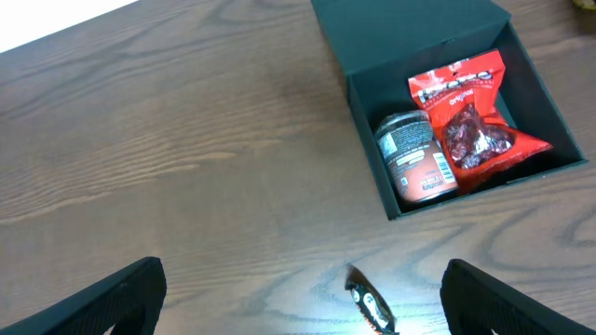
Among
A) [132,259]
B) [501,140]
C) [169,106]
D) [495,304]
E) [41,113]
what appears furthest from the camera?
[41,113]

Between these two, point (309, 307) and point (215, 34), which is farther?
point (215, 34)

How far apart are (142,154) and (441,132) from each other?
1.481ft

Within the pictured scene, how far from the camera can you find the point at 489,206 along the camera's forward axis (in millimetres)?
382

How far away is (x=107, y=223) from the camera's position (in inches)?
18.63

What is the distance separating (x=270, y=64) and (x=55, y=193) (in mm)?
420

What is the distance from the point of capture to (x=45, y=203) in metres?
0.50

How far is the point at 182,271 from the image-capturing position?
0.44 m

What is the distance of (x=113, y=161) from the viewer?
1.623 ft

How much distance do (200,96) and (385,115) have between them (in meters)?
0.29

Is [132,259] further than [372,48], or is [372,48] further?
[132,259]

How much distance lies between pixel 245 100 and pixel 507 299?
45.0 centimetres

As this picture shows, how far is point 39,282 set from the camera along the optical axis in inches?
18.67

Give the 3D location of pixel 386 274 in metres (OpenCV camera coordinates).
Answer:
(0.111, 0.138, 0.387)

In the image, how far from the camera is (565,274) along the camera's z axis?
35.3 cm

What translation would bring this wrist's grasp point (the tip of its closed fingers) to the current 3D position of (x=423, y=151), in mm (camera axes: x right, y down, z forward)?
(142, -53, 250)

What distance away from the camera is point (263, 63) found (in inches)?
19.00

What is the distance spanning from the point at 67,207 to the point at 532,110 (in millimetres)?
687

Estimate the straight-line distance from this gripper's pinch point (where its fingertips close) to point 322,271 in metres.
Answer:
0.33

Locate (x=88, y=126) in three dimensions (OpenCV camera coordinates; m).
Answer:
(-0.366, -0.072, 0.519)

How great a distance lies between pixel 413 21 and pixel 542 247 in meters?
0.32

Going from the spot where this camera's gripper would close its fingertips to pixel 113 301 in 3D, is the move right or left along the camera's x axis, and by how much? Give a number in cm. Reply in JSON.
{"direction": "left", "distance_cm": 4.4}

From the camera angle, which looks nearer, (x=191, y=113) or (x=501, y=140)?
(x=501, y=140)

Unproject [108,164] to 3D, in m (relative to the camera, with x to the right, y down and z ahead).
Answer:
(-0.317, -0.006, 0.496)

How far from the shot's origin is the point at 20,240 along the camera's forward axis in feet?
1.63

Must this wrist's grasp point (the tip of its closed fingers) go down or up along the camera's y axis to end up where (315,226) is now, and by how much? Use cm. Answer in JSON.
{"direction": "down", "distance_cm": 4.7}

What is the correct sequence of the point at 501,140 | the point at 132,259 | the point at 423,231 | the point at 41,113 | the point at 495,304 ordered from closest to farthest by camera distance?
the point at 495,304, the point at 501,140, the point at 423,231, the point at 132,259, the point at 41,113
